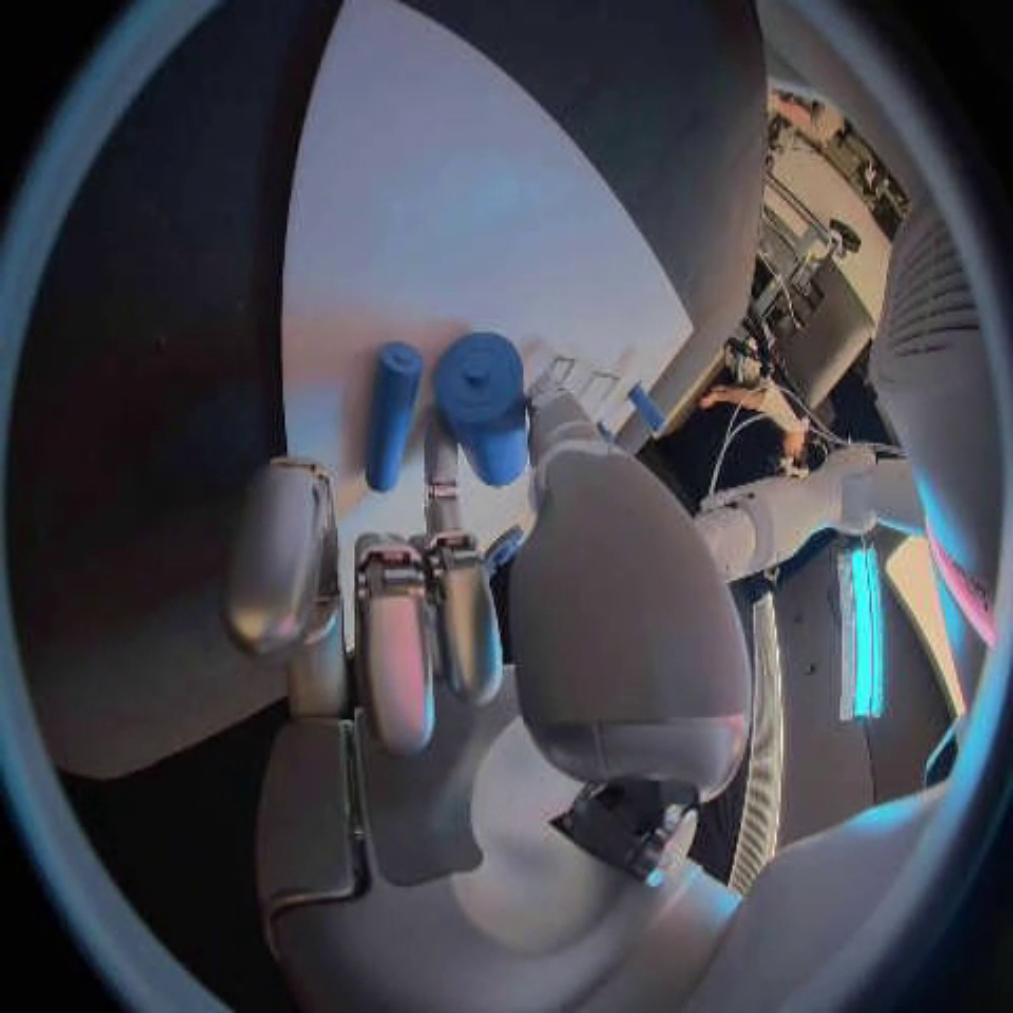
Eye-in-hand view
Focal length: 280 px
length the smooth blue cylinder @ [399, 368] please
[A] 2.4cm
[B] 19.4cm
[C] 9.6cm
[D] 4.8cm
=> [D] 4.8cm
